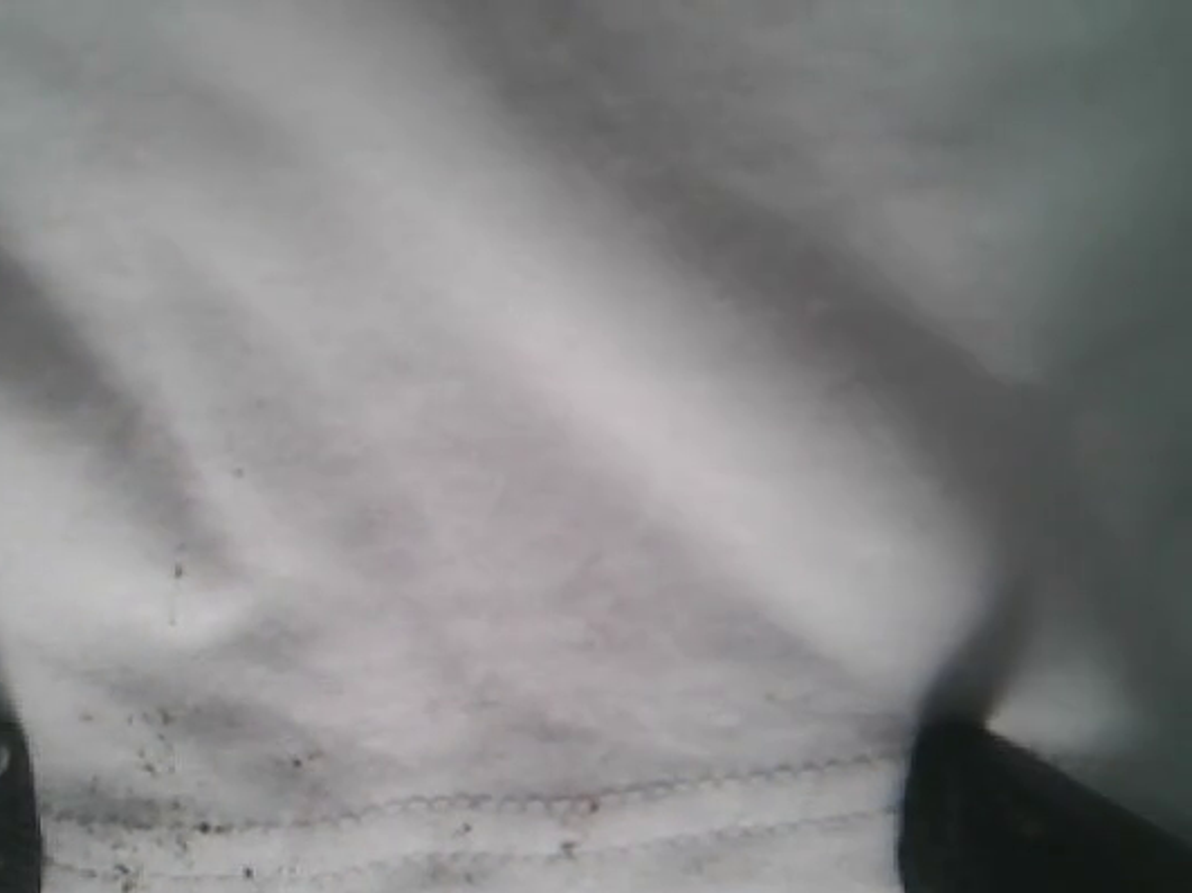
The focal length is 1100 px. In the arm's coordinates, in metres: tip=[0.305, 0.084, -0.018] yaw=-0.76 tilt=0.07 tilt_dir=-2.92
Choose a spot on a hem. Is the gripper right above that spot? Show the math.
Hem: pixel (474, 820)
Where the gripper would land: (484, 788)
Error right in the image: about -0.001 m
Error up in the image: about -0.004 m
Image right, in the arm's axes = (cos(yaw), sin(yaw)) = (cos(-0.76), sin(-0.76)) = (0.725, -0.689)
Image up, in the arm's axes = (-sin(yaw), cos(yaw)) = (0.689, 0.725)
Move = error right * image right + error up * image up = -0.001 * (0.725, -0.689) + (-0.004) * (0.689, 0.725) = (-0.003, -0.002) m
Goal = tip + move = (0.305, 0.084) + (-0.003, -0.002) = (0.302, 0.082) m
Distance to move = sqrt((-0.003)^2 + (-0.002)^2) = 0.004 m
Lined up (within 0.02 m)? 0.004 < 0.02, so yes
